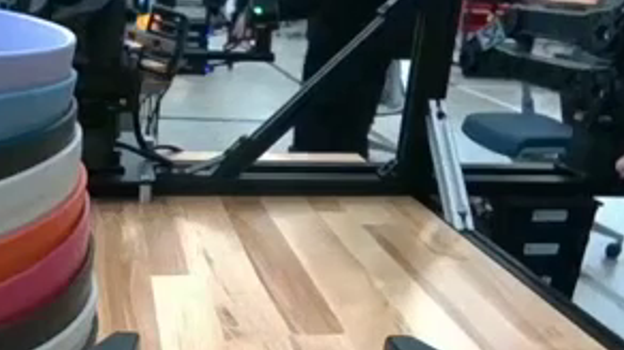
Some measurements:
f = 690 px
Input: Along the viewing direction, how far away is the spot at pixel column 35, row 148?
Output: ~0.249 m
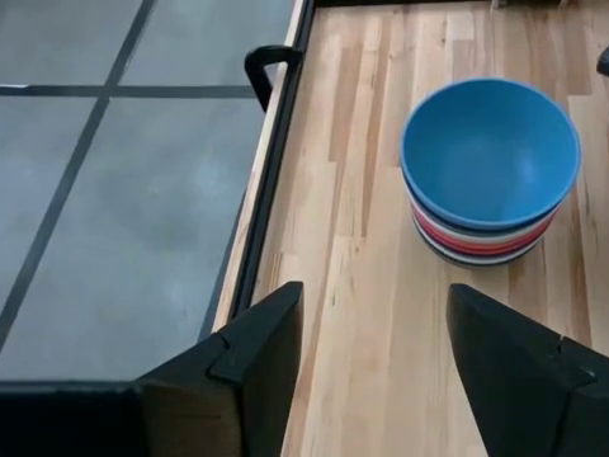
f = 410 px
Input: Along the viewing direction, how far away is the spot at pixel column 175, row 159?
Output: ~1.892 m
